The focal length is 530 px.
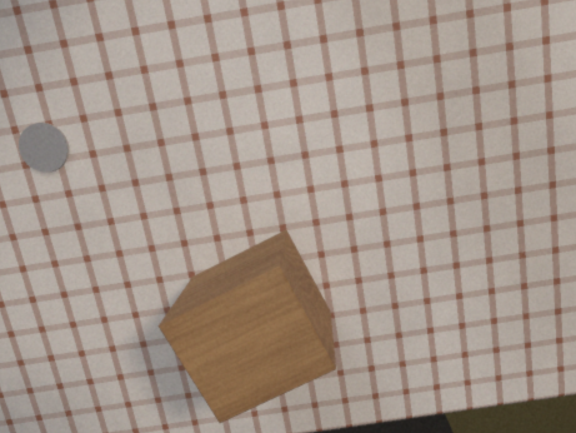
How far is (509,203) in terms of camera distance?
0.824 ft

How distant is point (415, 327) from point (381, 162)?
0.087 metres

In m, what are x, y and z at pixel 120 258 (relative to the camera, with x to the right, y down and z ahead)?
(-0.083, 0.021, 0.265)

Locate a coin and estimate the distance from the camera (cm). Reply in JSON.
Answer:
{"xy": [44, 147], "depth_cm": 25.3}

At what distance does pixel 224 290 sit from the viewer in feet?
0.669

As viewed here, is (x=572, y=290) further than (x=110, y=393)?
No

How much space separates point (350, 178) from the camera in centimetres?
25.2

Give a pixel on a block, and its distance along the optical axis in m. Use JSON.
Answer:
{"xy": [251, 328], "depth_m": 0.202}

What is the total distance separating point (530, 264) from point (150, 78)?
202mm

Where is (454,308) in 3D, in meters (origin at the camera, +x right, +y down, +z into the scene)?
(0.085, 0.047, 0.263)

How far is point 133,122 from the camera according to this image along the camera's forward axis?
251mm

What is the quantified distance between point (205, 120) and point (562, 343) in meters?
0.212

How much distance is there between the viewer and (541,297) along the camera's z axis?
26.0 cm

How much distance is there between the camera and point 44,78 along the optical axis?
9.81 inches

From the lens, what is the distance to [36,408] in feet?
0.931

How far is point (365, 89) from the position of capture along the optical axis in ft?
0.800

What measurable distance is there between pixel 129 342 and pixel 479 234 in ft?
0.608
